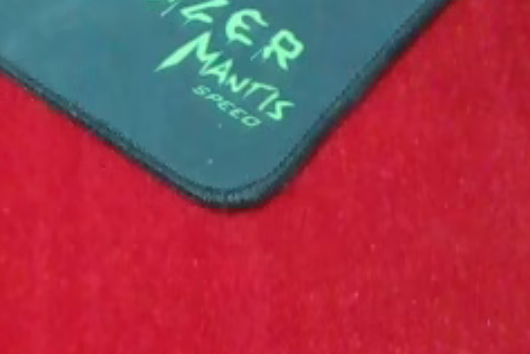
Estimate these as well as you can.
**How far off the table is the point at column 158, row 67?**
0.0 in

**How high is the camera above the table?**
13.4 in

